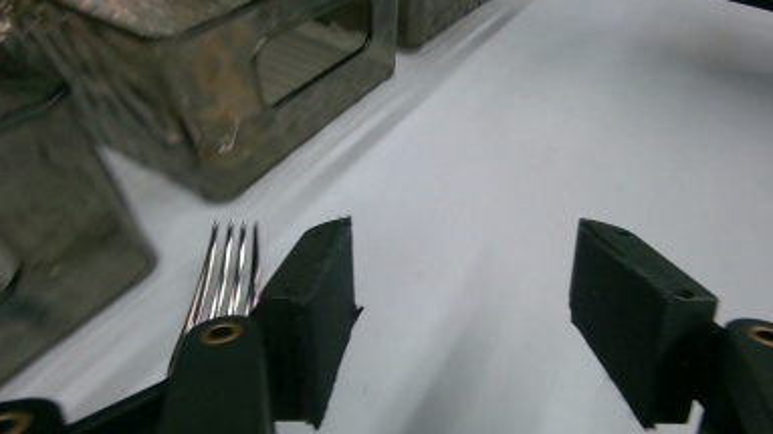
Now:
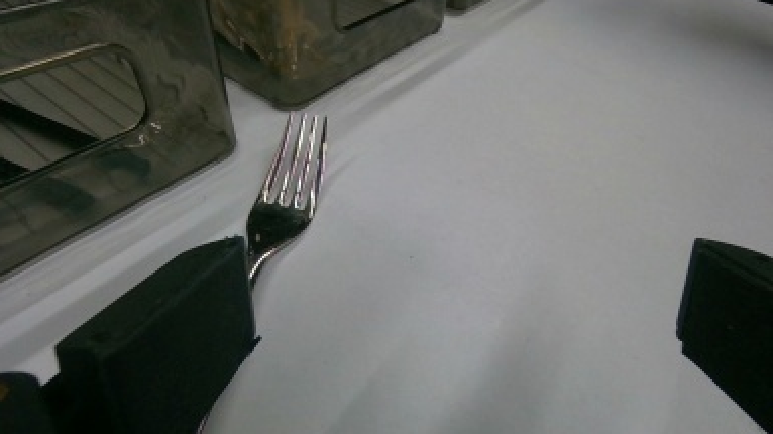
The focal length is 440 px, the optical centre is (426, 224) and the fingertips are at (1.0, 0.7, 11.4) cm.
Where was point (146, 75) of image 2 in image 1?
[10, 226]
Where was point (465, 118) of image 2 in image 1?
[423, 186]
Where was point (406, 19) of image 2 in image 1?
[351, 73]
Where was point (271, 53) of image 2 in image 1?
[189, 146]
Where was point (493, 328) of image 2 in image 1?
out of view
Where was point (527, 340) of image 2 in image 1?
out of view
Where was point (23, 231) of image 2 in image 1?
out of view
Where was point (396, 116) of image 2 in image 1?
[345, 194]
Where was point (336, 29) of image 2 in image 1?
[263, 107]
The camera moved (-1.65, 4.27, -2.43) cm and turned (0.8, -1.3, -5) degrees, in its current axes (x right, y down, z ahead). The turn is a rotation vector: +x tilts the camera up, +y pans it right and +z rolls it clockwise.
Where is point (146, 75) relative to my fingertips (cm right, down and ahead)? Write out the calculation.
Same point in image 1: (10, 226)
Lens distortion: small
With the camera's turn undone = (10, 226) rotated by (-0.8, 1.3, 5) degrees = (30, 197)
Shift in y = 197 - 75 = 122 px
Pixels from centre = 197 - 224 = -27 px
Depth = (focal length * move down - pixels from centre * move ahead) / shift = (440 * 4.27 - (-27) * (-2.43)) / 122 = (1878.8 - 65.61) / 122 = 1813.19 / 122 = 14.9 cm
Right of the camera = (x - centre x) * depth / focal length = (146 - 426) * 14.9 / 440 = -9.5 cm
Down from the camera = (y - centre y) * depth / focal length = (75 - 224) * 14.9 / 440 = -5.0 cm
From the fingertips = (right, down, depth) - fingertips = (-9.5, -5.0, 14.9) - (1.0, 0.7, 11.4) = (-10.5, -5.7, 3.5) cm
If I closed now, would that point be between the fingertips? no
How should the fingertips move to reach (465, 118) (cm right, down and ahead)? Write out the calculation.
Same point in image 1: (423, 186)
Lens distortion: small
With the camera's turn undone = (423, 186) rotated by (-0.8, 1.3, 5) degrees = (436, 192)
Shift in y = 192 - 118 = 74 px
Pixels from centre = 192 - 224 = -32 px
Depth = (focal length * move down - pixels from centre * move ahead) / shift = (440 * 4.27 - (-32) * (-2.43)) / 74 = (1878.8 - 77.76) / 74 = 1801.04 / 74 = 24.3 cm
Right of the camera = (x - centre x) * depth / focal length = (465 - 426) * 24.3 / 440 = 2.2 cm
Down from the camera = (y - centre y) * depth / focal length = (118 - 224) * 24.3 / 440 = -5.9 cm
From the fingertips = (right, down, depth) - fingertips = (2.2, -5.9, 24.3) - (1.0, 0.7, 11.4) = (1.2, -6.6, 12.9) cm
If I closed now, would that point be between the fingertips? no
